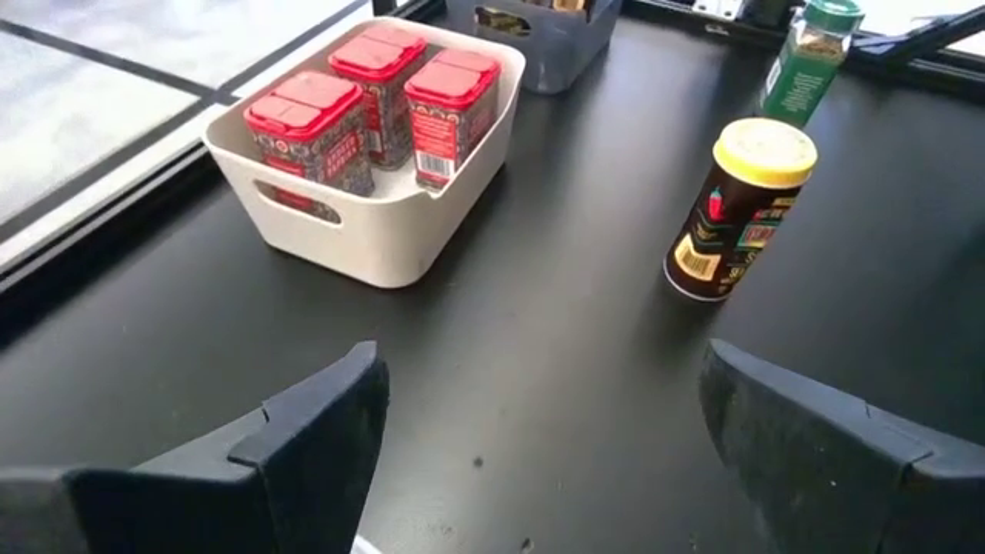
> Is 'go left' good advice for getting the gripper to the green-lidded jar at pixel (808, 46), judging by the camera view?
no
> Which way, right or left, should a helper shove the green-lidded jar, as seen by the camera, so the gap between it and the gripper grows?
right
